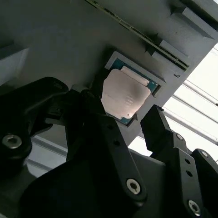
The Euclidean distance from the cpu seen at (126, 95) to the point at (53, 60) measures 0.08 m.
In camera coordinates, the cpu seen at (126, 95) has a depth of 0.17 m.
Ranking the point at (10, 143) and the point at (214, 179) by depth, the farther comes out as the point at (214, 179).
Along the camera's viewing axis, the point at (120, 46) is 0.16 m out.
